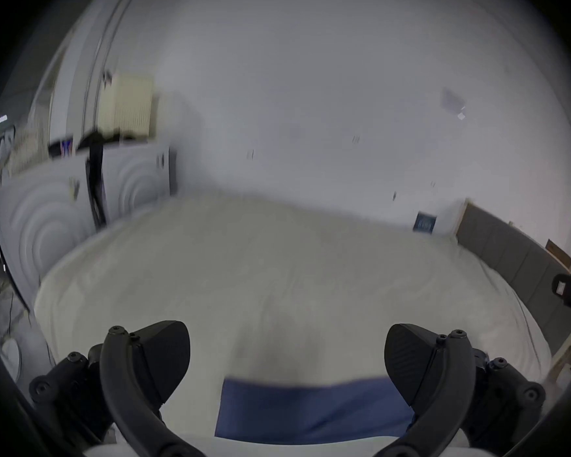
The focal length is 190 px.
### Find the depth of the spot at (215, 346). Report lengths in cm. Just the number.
32.9

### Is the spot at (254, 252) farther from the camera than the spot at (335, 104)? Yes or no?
No

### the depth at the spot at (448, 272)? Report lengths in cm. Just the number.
63.3

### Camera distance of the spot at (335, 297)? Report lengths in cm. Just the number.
50.7

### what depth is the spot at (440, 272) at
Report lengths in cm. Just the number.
63.3

